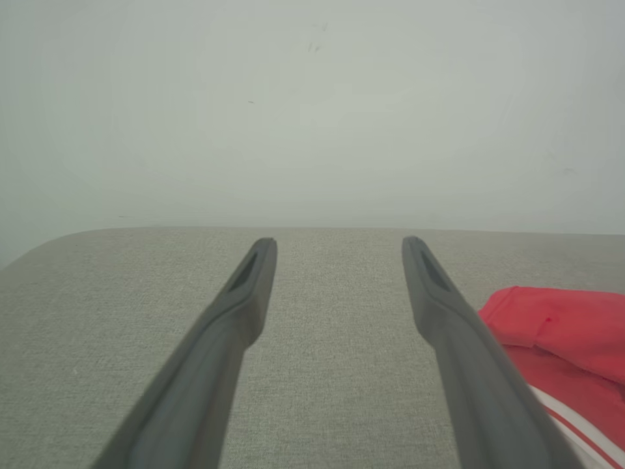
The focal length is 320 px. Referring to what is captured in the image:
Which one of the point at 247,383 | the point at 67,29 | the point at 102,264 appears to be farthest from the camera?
the point at 67,29

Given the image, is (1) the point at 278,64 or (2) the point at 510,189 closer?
(1) the point at 278,64

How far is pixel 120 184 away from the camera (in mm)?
639

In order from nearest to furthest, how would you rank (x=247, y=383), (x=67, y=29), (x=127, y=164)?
(x=247, y=383) < (x=67, y=29) < (x=127, y=164)

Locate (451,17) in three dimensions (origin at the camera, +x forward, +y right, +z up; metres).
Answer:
(0.483, 0.227, 0.360)

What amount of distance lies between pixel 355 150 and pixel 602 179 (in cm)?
54.8

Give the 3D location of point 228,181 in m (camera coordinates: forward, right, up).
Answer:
(0.630, -0.160, 0.103)

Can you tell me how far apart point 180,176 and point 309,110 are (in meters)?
0.274

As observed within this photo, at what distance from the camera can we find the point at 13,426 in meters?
0.232

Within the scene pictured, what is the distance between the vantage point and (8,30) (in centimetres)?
51.4

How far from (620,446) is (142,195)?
0.732 m

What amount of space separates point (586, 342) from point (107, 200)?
0.758 metres

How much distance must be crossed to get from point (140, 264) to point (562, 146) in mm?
759

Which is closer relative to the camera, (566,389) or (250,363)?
(566,389)

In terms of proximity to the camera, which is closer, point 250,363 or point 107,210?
point 250,363

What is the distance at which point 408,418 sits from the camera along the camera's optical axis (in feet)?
0.741

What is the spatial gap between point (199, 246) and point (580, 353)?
16.31 inches

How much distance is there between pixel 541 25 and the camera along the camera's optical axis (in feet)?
1.574

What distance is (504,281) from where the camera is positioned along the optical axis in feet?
1.170

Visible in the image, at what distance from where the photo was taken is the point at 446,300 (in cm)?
7.4

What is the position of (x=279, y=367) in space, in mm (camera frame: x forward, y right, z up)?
(266, -26, -108)

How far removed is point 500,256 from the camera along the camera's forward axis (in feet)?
1.340

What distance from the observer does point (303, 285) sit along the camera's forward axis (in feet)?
1.165
